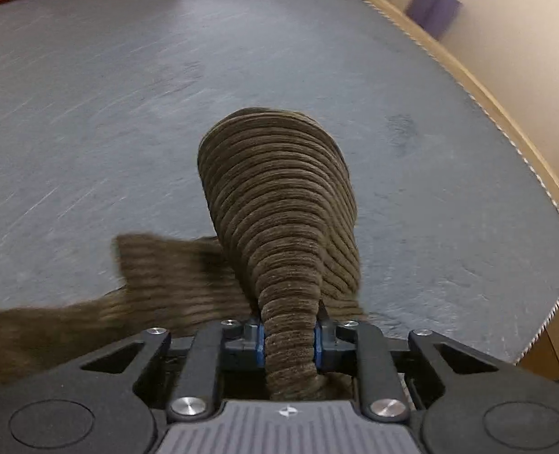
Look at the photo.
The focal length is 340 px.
**Question:** Identify the one closer to the camera: the spot at pixel (258,262) or the spot at pixel (386,294).
**Answer:** The spot at pixel (258,262).

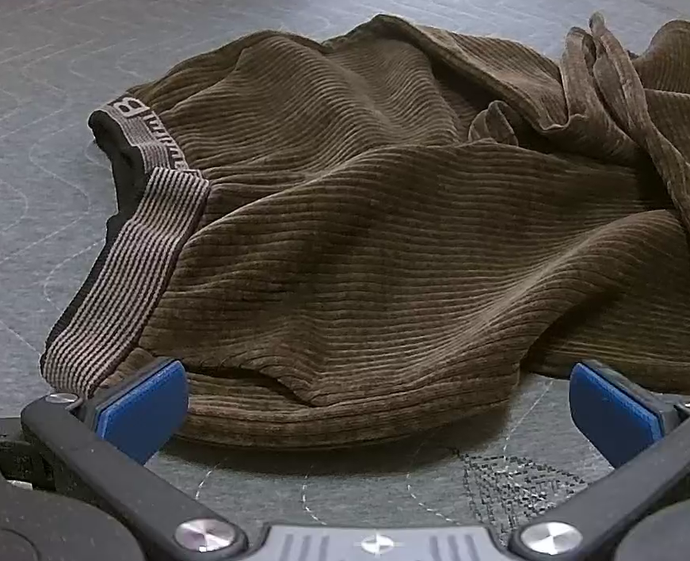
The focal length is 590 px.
**Question:** Identify the one closer to the camera: the spot at pixel (352,429) or the spot at pixel (643,28).
**Answer:** The spot at pixel (352,429).

